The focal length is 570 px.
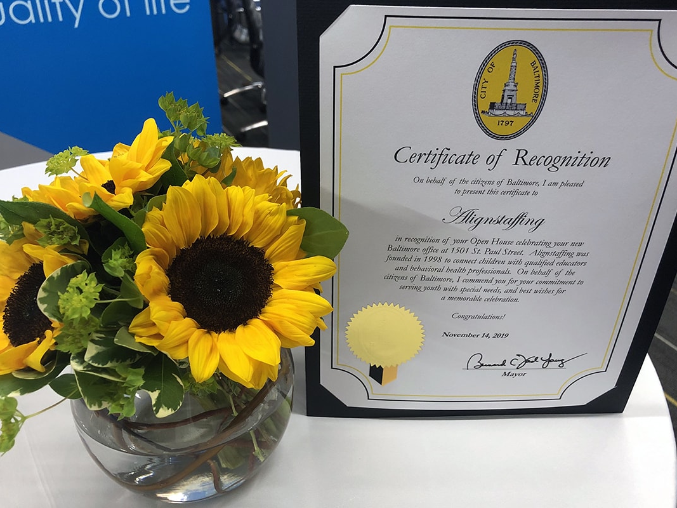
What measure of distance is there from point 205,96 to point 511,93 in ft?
5.55

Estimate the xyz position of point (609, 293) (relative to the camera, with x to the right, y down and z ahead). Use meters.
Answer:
(0.24, 0.04, 0.51)

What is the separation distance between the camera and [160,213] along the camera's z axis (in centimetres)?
37

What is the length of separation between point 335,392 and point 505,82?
33cm

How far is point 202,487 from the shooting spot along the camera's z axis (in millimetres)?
467

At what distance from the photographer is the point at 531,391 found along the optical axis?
574 mm

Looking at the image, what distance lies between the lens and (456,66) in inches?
16.1

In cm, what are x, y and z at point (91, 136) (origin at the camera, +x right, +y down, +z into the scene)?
(-81, -38, 186)

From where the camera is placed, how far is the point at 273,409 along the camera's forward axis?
47cm

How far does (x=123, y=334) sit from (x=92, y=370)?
0.10ft

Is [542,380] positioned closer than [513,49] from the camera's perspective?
No

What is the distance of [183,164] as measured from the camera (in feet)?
1.43

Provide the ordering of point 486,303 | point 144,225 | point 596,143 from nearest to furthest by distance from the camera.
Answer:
point 144,225, point 596,143, point 486,303

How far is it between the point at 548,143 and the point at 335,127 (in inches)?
6.4

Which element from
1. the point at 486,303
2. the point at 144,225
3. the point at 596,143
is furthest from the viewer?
the point at 486,303

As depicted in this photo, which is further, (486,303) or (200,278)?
(486,303)

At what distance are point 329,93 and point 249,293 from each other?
0.16m

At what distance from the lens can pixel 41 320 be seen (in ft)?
1.21

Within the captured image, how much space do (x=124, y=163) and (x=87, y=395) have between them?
0.15 m

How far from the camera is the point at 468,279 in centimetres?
50

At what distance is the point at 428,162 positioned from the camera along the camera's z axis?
0.45 meters

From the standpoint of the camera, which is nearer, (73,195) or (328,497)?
(73,195)

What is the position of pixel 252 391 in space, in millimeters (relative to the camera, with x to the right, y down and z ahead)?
(-68, 109, 451)
